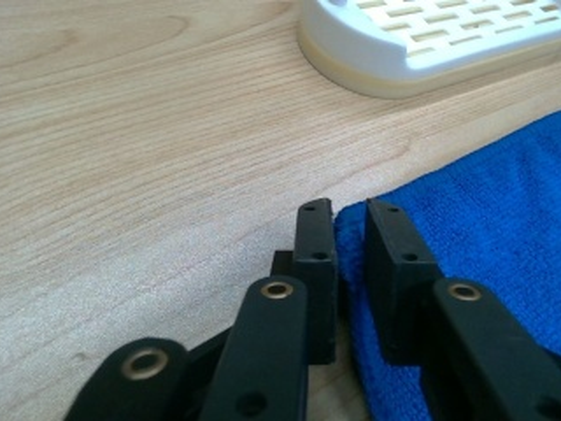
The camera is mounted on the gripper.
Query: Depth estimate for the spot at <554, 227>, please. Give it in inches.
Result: roughly 5.0 inches
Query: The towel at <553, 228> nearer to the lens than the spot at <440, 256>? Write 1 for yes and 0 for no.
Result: 0
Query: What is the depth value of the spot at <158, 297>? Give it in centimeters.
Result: roughly 10.2 centimeters
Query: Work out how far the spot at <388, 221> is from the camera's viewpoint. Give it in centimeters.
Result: roughly 8.6 centimeters
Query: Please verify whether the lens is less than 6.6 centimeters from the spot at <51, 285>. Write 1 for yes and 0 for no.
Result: 0
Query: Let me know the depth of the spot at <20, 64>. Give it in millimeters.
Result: roughly 136 millimeters
